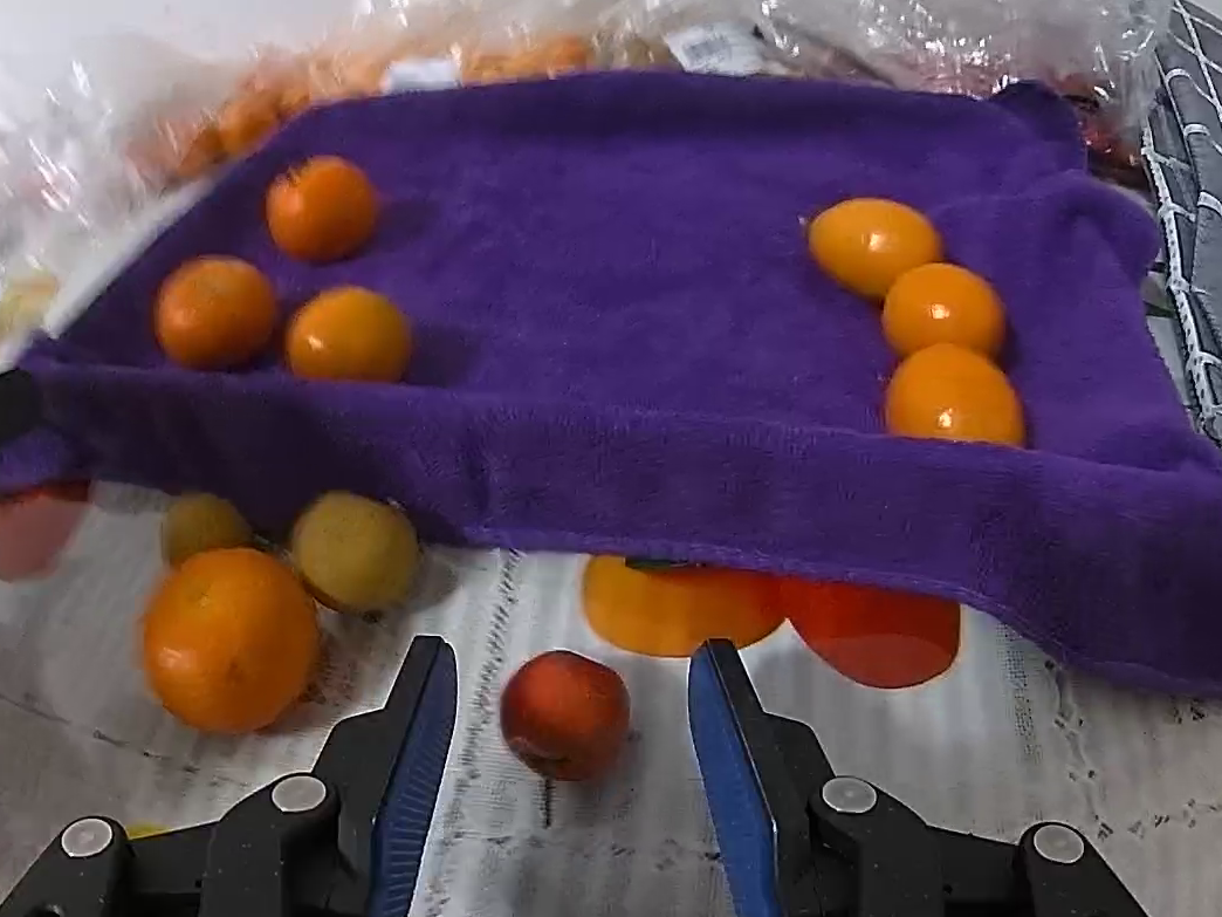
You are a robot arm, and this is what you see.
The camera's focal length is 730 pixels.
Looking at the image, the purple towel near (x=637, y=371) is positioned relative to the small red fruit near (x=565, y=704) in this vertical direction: up.
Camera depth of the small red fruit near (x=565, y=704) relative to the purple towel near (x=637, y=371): closer.
